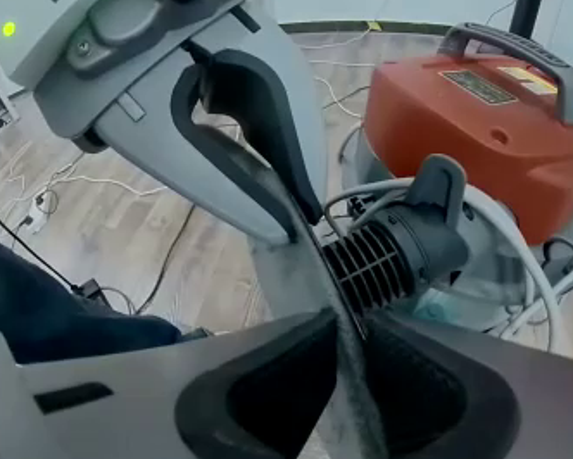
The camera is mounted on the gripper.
The distance between the lens and the point at 226,287 is 0.60 meters.
The Euclidean distance from the point at 226,287 to the point at 239,73 measures 0.54 meters.
Depth comparison of the point at 239,73 and the point at 447,61: the farther is the point at 447,61.
